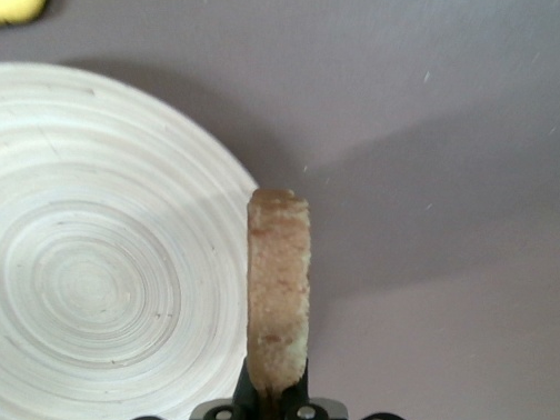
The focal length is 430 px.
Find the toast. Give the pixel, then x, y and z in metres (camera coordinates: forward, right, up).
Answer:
(278, 288), at (0.123, 0.000, -0.023)

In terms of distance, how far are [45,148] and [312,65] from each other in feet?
0.568

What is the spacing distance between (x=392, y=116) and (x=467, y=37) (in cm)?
6.6

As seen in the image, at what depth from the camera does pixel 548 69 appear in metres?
0.270

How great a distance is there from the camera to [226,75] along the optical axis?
28.1cm

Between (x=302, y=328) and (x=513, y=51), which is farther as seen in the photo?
(x=513, y=51)

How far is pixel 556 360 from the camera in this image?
32.9 cm

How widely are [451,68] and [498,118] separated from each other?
4.7 cm

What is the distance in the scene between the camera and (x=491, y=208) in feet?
0.974

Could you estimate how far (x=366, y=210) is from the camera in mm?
302

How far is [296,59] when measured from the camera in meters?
0.277

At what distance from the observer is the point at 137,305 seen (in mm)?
307

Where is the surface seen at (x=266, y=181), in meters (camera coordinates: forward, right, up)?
(0.299, -0.009, 0.019)

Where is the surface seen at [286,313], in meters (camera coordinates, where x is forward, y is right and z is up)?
(0.124, 0.002, -0.030)

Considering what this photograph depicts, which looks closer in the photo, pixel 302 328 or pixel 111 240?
pixel 302 328

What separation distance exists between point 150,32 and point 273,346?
227 mm

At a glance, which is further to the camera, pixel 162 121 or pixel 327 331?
pixel 327 331

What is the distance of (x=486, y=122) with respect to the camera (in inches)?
11.08
